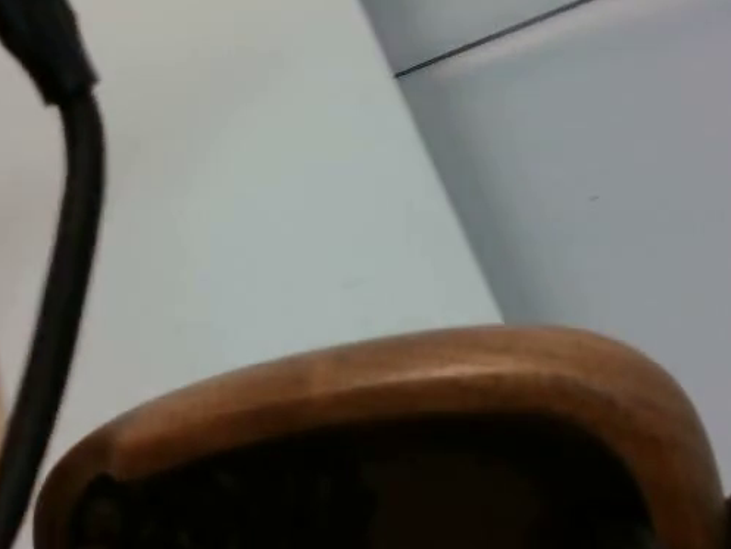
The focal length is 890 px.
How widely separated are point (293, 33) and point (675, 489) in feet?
1.355

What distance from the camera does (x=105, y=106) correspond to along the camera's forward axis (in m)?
0.396

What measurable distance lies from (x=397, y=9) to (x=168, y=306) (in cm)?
25.4

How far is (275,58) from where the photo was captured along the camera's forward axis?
0.471 metres

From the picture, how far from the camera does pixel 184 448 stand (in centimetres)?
11.2

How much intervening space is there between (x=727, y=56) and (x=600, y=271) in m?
0.159

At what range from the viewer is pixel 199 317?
16.35 inches

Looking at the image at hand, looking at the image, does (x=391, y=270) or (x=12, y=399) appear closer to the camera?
(x=12, y=399)

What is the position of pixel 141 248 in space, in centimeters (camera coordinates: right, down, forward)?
(-10.0, -1.2, 39.9)

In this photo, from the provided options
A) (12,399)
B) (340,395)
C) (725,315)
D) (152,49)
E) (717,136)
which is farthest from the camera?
(725,315)

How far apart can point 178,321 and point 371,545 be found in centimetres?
29.6

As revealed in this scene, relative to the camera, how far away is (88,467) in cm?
11.5

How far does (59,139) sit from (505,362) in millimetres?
316

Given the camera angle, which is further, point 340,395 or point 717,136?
point 717,136

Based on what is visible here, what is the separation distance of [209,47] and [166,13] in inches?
1.01

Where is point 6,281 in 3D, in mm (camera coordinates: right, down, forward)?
(-143, 3, 353)

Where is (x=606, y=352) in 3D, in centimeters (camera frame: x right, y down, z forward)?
(2.9, 0.9, 10.8)

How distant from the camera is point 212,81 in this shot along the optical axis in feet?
1.441

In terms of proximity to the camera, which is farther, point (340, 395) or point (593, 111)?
point (593, 111)

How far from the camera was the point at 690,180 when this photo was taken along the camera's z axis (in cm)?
50.4

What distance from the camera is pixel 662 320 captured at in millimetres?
565

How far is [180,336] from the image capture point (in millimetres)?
407

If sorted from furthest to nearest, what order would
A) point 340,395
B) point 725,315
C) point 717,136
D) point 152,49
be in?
point 725,315 > point 717,136 > point 152,49 > point 340,395
